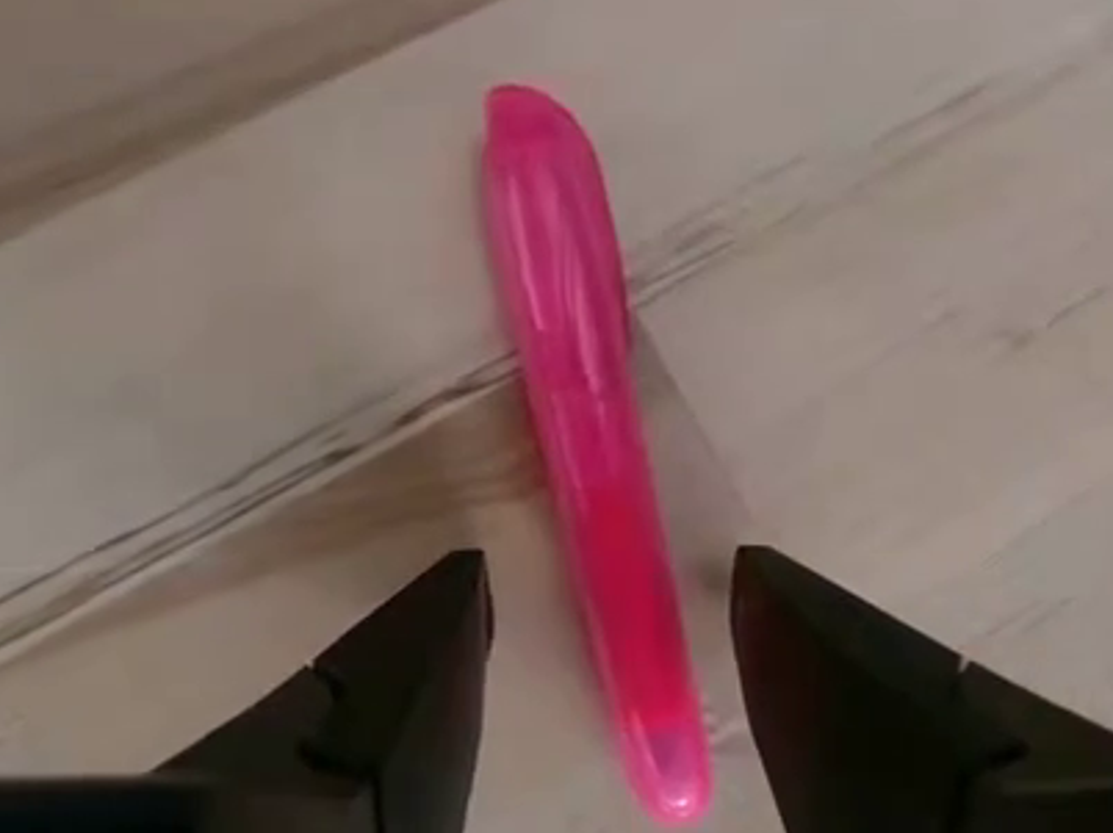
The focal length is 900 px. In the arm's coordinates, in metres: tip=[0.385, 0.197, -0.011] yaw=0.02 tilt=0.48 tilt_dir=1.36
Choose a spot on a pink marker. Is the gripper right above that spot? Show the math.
Pink marker: at (585, 399)
Spot straight below the gripper: (622, 581)
Offset right in the picture ≈ -0.007 m
Offset up in the picture ≈ 0.021 m
Picture right, in the arm's axes = (cos(yaw), sin(yaw)) = (cos(0.02), sin(0.02)) = (1.000, 0.020)
Picture up, in the arm's axes = (-sin(yaw), cos(yaw)) = (-0.020, 1.000)
Move = offset right × picture right + offset up × picture up = -0.007 × (1.000, 0.020) + 0.021 × (-0.020, 1.000) = (-0.007, 0.021) m
New position = tip + move = (0.385, 0.197) + (-0.007, 0.021) = (0.378, 0.218) m
Distance to move = √((-0.007)² + 0.021²) = 0.022 m
Lined up (within 0.02 m)? 0.022 ≥ 0.02, so no
